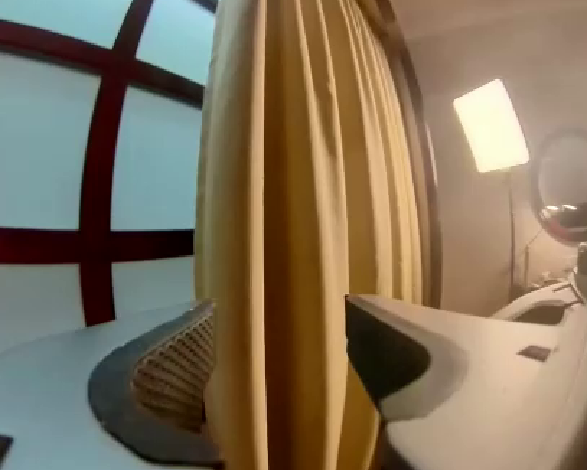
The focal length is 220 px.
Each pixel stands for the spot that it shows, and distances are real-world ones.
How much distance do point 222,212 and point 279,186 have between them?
3.74 inches

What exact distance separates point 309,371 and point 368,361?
232mm

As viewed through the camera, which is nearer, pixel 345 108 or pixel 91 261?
pixel 91 261

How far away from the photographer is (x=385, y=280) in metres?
0.521

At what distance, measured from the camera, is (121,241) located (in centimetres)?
24.6

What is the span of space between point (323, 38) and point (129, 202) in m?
0.462

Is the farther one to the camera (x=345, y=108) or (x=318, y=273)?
(x=345, y=108)

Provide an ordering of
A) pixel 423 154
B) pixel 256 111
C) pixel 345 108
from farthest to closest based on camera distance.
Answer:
pixel 423 154 > pixel 345 108 > pixel 256 111

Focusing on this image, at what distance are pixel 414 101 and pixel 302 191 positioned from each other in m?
1.168

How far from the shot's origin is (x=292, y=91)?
0.258 meters

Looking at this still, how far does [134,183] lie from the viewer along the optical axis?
25.2 cm

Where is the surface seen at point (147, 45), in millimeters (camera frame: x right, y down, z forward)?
(-235, -293, 219)

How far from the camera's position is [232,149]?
190 mm

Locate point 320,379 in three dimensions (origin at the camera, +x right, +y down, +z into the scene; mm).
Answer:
(39, 201, 284)

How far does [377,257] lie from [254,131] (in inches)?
15.70

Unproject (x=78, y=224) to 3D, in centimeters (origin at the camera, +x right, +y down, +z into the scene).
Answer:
(-26.3, 0.0, 20.0)

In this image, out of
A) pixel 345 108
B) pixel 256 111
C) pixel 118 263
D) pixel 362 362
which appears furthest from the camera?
pixel 345 108

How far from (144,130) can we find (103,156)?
7.3 centimetres

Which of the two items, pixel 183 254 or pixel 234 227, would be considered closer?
pixel 234 227

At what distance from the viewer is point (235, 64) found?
183 mm

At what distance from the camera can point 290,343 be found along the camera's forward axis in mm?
286

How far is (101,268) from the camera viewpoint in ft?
0.744

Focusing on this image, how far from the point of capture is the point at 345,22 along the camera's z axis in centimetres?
42.1
